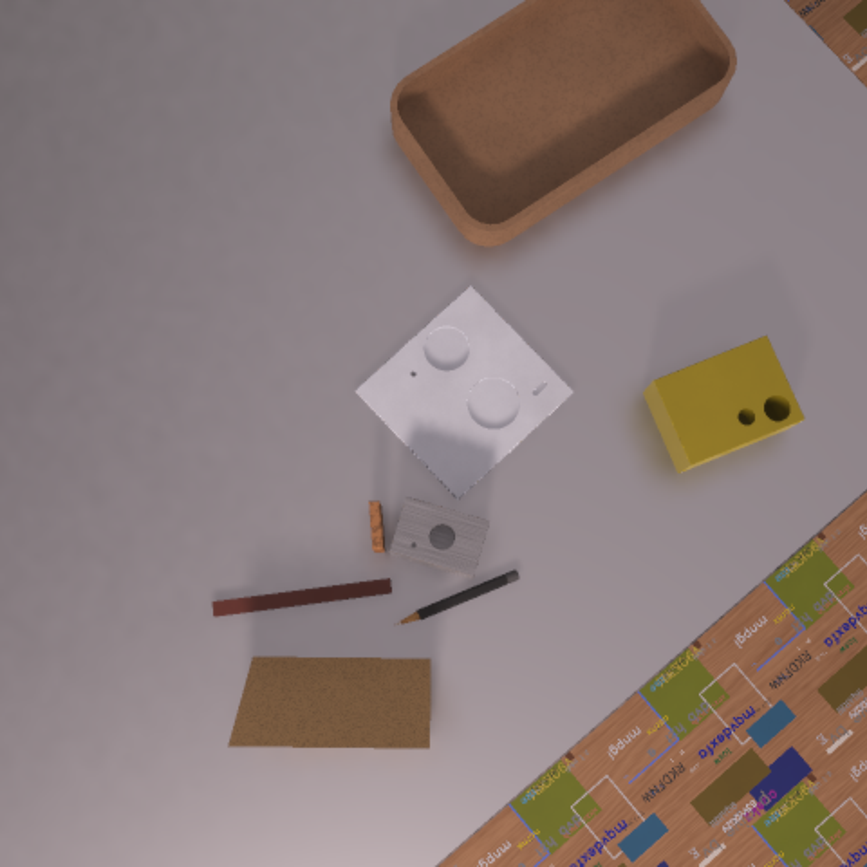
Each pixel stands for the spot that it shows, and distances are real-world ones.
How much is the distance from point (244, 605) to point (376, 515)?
13.8 cm
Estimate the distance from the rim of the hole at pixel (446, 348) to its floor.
0.6 cm
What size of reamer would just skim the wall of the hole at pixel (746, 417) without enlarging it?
1.4 cm
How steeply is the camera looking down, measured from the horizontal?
81 degrees
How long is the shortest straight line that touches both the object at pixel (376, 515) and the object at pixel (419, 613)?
5.5 cm
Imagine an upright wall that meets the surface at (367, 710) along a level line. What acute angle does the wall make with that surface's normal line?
61 degrees
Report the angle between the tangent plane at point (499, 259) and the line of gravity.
90 degrees
